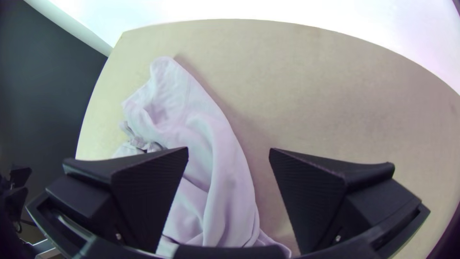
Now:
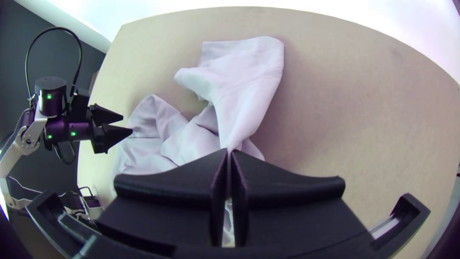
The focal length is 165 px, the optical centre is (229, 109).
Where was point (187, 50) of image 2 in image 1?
[204, 84]
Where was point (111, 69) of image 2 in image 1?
[106, 89]
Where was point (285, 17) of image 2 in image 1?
[353, 51]
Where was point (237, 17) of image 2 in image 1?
[283, 39]
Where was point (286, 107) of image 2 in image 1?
hidden
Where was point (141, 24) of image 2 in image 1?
[143, 33]
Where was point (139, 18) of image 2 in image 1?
[142, 25]
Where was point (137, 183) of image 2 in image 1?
on the gripper
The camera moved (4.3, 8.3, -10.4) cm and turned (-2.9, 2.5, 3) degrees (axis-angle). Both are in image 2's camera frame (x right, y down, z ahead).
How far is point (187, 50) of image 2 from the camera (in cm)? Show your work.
In image 1: (204, 84)
Lens distortion: too large to triangulate
Depth ~ 33.0 cm
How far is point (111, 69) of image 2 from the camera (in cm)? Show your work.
In image 1: (106, 89)
Lens distortion: too large to triangulate
Depth ~ 45.8 cm
